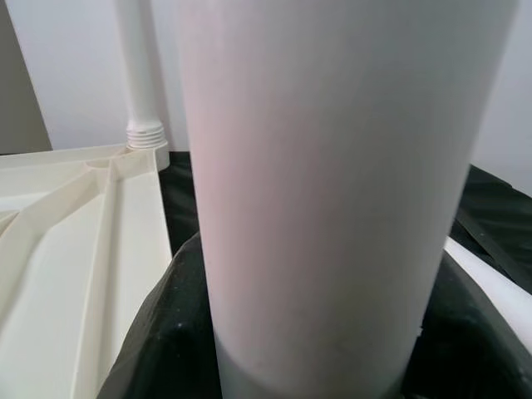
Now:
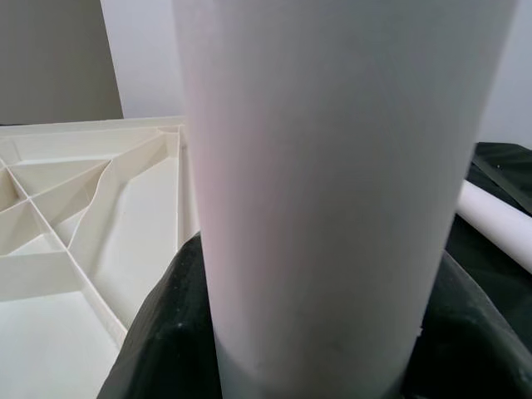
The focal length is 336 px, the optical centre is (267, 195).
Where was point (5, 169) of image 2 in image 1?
out of view
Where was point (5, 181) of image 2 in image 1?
out of view
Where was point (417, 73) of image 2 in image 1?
out of view
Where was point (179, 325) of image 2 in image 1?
on the gripper
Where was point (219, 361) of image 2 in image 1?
on the gripper
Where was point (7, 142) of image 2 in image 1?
out of view
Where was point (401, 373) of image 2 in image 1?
on the gripper
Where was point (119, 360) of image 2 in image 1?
on the gripper
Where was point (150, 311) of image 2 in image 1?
on the gripper
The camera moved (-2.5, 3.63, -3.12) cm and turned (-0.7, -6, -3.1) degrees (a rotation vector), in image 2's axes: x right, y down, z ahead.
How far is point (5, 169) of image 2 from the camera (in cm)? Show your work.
Match in image 1: out of view, so can't triangulate
Estimated depth ≈ 33.6 cm
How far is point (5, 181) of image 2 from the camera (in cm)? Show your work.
Match in image 1: out of view, so can't triangulate
Estimated depth ≈ 32.3 cm
